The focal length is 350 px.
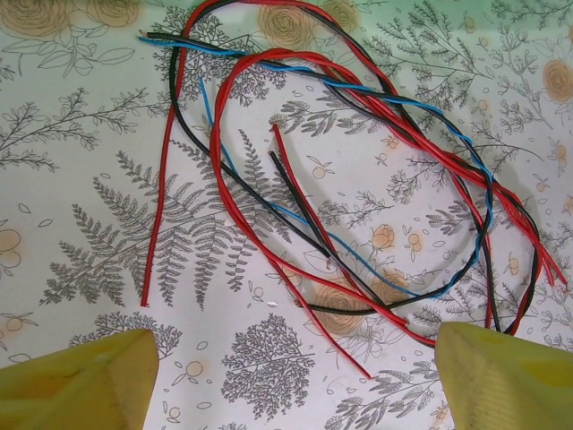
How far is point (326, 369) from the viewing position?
0.228 metres

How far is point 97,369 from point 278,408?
0.175 metres

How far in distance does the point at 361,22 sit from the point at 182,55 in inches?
5.22

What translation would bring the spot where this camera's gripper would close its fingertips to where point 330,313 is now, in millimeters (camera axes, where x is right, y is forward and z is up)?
(26, 138, -31)

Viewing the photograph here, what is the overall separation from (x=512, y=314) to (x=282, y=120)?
24.0cm

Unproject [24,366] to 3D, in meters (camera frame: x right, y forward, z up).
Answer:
(-0.055, 0.072, -0.031)

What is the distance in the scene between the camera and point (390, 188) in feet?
0.825

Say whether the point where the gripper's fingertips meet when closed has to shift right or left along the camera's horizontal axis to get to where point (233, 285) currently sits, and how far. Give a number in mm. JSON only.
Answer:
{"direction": "left", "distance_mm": 36}

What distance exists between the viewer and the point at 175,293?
20.2cm

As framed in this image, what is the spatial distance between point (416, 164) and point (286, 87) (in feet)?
0.367

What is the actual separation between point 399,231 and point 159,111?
0.586 ft

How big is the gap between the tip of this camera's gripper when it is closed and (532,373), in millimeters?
53

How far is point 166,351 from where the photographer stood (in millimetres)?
199

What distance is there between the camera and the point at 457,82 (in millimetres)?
277

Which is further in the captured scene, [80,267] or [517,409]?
[80,267]

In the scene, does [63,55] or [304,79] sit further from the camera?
[304,79]

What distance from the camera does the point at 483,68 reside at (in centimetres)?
28.7

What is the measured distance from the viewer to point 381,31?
258 mm

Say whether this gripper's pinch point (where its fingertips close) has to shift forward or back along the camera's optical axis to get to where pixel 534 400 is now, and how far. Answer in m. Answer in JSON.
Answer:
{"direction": "back", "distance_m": 0.036}

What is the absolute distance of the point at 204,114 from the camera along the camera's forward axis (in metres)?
0.214

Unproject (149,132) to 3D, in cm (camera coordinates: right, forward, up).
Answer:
(-8.2, 20.3, 4.9)

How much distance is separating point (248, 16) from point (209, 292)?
178 millimetres

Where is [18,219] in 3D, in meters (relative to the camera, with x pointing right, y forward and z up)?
(-0.142, 0.180, -0.002)

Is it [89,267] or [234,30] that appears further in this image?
[234,30]

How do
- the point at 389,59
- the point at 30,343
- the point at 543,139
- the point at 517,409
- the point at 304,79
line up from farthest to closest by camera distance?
the point at 543,139
the point at 389,59
the point at 304,79
the point at 30,343
the point at 517,409

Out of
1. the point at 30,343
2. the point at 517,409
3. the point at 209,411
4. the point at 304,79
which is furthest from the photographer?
the point at 304,79

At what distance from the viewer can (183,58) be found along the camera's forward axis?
8.17 inches
